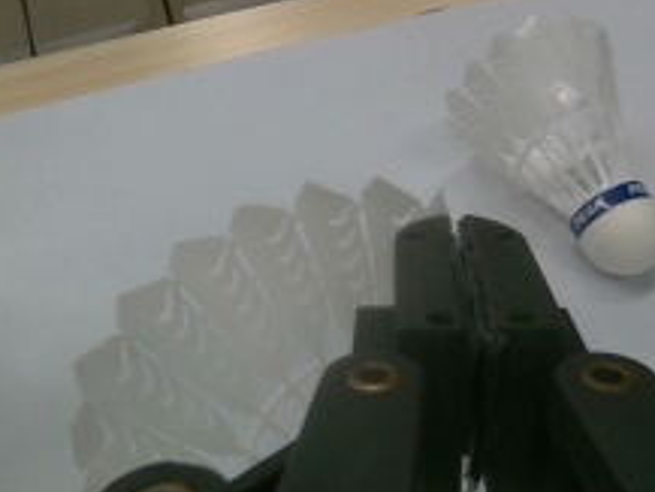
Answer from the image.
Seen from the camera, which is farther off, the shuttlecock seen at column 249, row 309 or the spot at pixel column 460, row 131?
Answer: The spot at pixel column 460, row 131
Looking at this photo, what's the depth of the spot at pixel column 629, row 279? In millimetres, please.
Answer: ~196 mm
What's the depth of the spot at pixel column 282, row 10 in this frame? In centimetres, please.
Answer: ~41.2 cm
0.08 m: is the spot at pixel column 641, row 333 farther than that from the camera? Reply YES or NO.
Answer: YES
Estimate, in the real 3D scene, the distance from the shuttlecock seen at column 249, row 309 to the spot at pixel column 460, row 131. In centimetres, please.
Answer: ~11.1 cm
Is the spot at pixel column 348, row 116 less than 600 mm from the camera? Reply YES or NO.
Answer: YES
